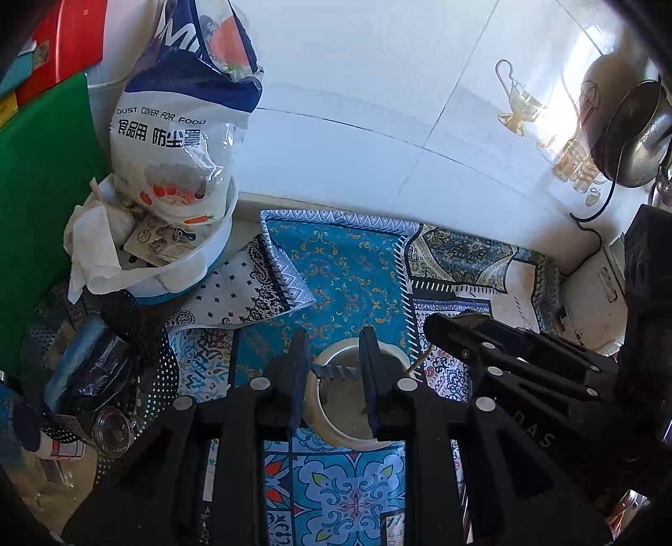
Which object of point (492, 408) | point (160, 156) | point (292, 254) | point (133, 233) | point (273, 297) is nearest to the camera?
point (492, 408)

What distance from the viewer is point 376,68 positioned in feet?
0.658

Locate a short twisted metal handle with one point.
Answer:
[336, 372]

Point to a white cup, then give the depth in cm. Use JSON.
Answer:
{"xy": [324, 424], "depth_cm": 15.8}

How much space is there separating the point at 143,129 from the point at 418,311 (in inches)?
15.06

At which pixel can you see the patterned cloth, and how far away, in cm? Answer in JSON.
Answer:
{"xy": [357, 273], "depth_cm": 36.0}

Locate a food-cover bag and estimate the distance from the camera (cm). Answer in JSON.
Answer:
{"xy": [177, 139], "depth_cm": 14.9}

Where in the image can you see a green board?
(42,189)

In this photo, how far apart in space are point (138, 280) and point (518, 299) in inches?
23.96

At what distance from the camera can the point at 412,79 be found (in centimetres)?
20.7

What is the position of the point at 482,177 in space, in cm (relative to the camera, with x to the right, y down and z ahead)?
(20.7, -13.1, 30.6)

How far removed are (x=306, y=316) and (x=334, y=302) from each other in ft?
0.134

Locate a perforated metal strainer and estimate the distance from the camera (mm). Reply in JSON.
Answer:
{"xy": [160, 378], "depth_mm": 177}

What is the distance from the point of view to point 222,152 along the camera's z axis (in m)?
0.182

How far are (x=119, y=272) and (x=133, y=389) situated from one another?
10.8cm

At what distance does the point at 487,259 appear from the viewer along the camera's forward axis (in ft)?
1.402

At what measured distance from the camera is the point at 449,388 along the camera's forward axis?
294mm

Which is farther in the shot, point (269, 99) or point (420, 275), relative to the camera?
point (420, 275)

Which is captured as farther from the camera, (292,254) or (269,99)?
(292,254)

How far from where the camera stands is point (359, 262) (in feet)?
1.220

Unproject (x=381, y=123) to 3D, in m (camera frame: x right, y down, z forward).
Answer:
(0.051, -0.166, 0.256)

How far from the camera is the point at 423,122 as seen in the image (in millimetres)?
249

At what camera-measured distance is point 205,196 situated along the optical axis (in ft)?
0.641
